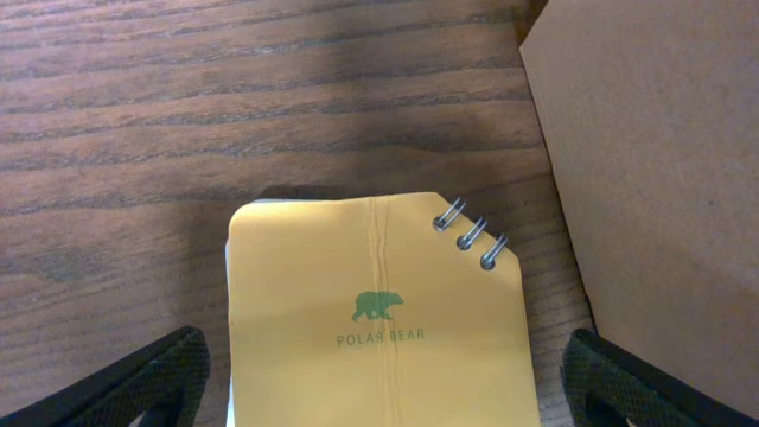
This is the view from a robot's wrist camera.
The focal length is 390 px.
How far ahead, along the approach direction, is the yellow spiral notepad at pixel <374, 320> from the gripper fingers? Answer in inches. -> 0.4 in
